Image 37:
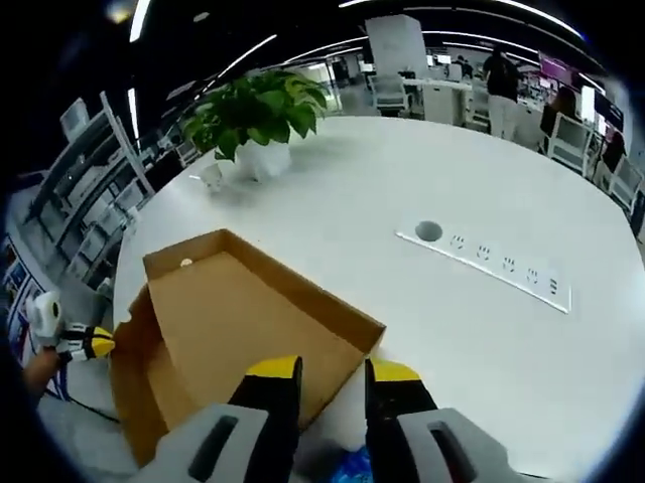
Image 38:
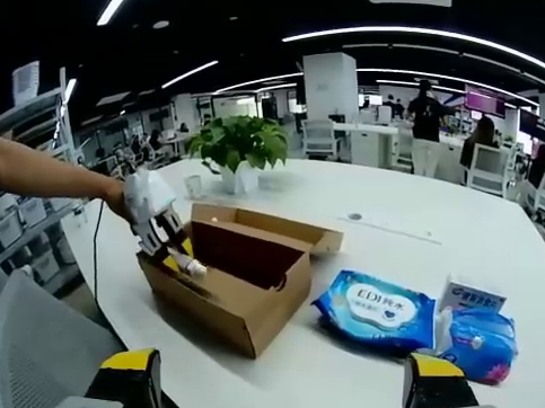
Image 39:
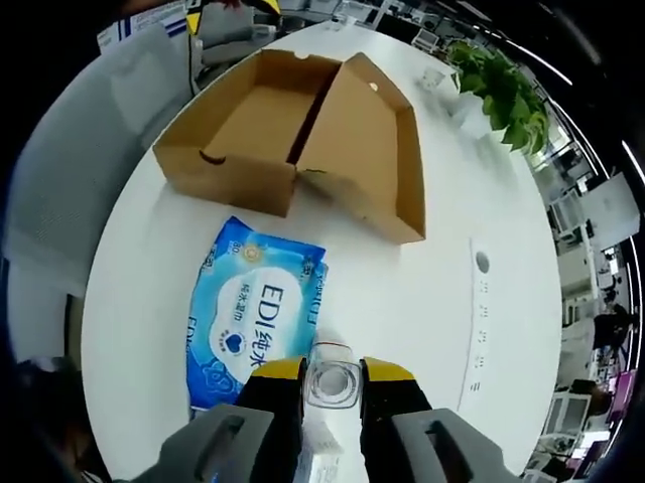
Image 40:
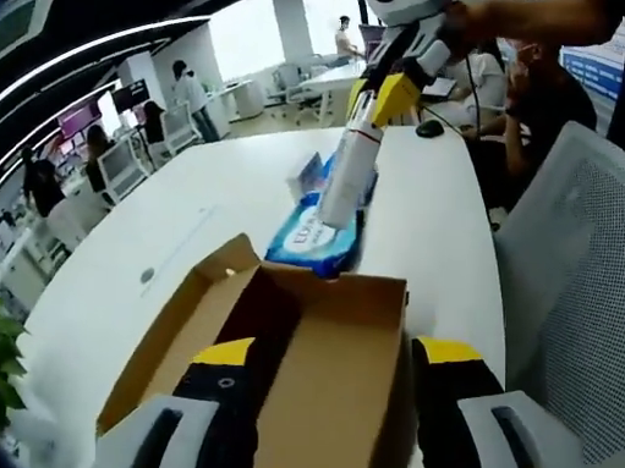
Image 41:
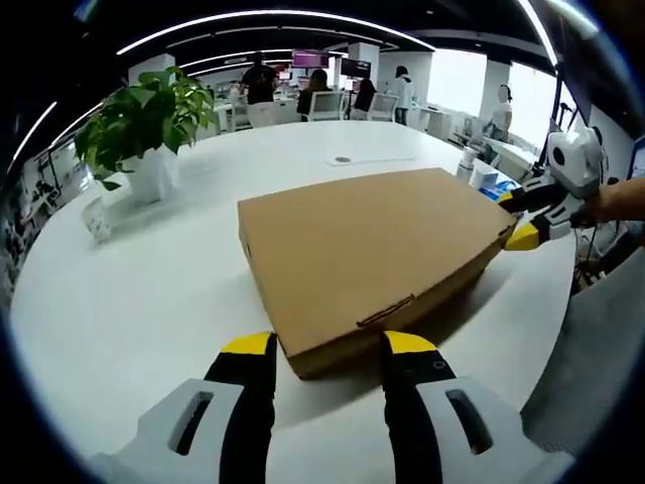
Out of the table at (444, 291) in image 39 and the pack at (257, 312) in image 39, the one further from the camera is the table.
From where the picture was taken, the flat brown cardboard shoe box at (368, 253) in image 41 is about 0.14 metres away.
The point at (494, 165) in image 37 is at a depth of 0.37 metres.
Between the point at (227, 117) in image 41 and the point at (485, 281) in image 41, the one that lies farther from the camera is the point at (227, 117) in image 41.
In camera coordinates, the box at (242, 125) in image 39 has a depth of 0.26 metres.
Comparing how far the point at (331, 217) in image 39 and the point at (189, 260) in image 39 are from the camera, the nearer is the point at (189, 260) in image 39.
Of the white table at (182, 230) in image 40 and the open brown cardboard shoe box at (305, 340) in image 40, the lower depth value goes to the open brown cardboard shoe box.
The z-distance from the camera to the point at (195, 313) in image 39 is 0.16 metres.
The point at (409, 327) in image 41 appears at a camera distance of 0.20 metres.
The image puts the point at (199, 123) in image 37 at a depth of 0.38 metres.
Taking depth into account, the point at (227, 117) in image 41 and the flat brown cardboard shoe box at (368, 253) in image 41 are 3.38 metres apart.
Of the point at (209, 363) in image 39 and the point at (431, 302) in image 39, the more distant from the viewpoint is the point at (431, 302) in image 39.
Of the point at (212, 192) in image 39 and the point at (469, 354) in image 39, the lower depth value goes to the point at (212, 192) in image 39.
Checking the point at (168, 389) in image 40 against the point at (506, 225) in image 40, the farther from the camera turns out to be the point at (506, 225) in image 40.
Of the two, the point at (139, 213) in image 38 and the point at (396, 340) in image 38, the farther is the point at (139, 213) in image 38.
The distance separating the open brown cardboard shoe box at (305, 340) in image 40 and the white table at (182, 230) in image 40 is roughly 0.40 metres.
